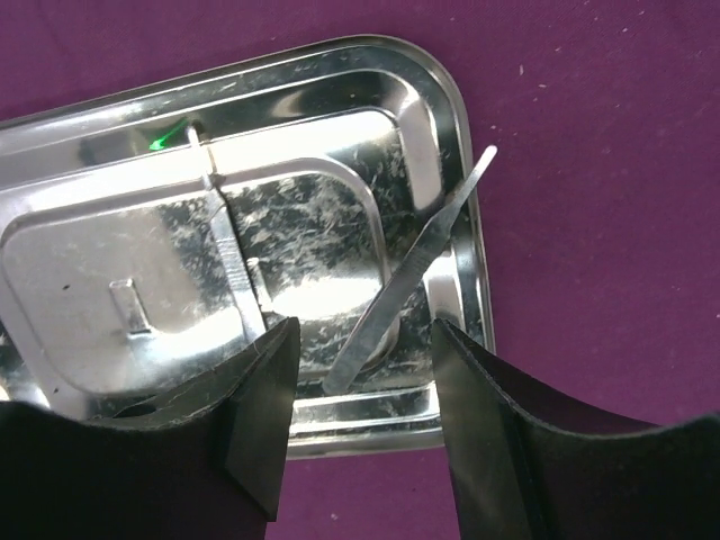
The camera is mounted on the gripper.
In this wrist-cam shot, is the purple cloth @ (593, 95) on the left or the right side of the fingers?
right
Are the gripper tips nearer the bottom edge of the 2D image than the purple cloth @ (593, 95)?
yes
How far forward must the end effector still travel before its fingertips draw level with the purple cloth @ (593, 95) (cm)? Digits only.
5.9
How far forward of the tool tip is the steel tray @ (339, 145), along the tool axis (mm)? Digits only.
58
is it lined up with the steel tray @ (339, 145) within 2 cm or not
no
